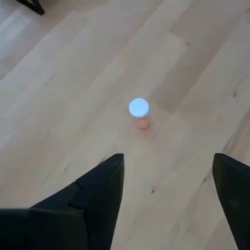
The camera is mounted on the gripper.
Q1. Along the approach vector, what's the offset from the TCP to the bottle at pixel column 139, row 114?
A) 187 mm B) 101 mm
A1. A)

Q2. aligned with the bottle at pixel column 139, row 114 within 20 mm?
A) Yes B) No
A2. B)

